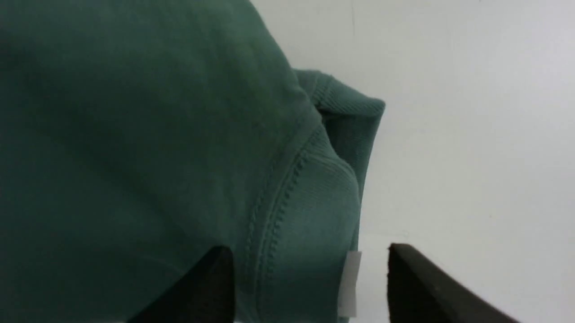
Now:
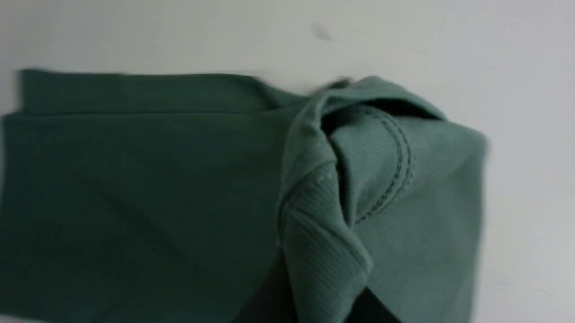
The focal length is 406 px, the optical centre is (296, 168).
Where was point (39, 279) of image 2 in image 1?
out of view
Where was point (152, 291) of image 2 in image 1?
out of view
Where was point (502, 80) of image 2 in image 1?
out of view
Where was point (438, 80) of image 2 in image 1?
out of view
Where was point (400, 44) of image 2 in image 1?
out of view
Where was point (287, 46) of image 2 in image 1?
out of view
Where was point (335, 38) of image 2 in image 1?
out of view
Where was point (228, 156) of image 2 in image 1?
out of view
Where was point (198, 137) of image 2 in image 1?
out of view
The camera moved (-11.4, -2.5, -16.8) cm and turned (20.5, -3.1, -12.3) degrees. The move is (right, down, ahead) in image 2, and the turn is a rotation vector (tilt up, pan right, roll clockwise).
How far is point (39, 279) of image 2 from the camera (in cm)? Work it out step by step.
Same point in image 1: out of view, so can't triangulate
Estimated depth: about 31.3 cm
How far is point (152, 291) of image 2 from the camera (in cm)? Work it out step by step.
Same point in image 1: out of view, so can't triangulate
Estimated depth: about 30.3 cm
